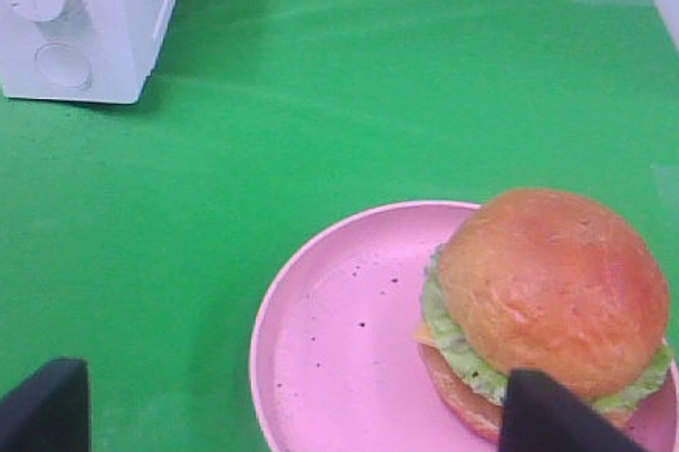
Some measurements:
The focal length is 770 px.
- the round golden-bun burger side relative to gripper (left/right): Right.
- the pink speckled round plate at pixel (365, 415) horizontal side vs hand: Right.
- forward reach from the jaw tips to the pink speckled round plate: 9 in.
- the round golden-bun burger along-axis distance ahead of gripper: 7 in.
